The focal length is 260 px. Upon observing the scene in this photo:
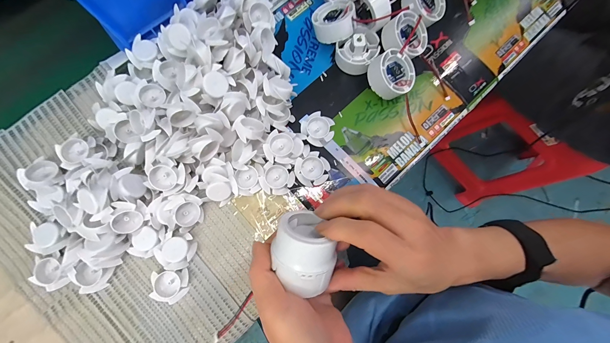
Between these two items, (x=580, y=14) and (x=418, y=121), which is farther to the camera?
(x=580, y=14)

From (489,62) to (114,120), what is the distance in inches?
18.81

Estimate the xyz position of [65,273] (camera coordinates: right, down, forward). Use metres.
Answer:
(-0.251, 0.107, 0.272)

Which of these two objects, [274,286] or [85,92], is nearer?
[274,286]

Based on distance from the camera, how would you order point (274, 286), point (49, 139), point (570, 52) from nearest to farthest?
point (274, 286), point (49, 139), point (570, 52)

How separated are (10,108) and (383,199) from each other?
49.1 cm

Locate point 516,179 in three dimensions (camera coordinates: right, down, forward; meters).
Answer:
(0.657, 0.026, 0.806)

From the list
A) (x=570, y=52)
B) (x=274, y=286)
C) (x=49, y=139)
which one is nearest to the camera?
(x=274, y=286)

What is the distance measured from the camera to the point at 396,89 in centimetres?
30.6

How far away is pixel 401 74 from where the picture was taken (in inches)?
12.27

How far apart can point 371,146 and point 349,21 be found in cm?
15.3

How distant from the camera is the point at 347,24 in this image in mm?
317

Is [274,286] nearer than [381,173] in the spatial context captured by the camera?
Yes

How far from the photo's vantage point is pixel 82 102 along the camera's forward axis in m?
0.315

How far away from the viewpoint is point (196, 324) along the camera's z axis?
11.19 inches

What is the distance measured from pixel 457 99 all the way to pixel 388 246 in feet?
0.839

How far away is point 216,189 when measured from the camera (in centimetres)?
28.6

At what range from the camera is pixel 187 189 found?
285mm

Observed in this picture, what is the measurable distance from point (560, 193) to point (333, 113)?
133.2cm

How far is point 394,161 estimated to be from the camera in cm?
32.1

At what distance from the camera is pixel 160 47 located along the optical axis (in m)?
0.302

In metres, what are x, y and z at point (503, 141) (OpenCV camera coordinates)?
(0.802, -0.120, 1.049)

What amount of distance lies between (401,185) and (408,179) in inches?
1.49
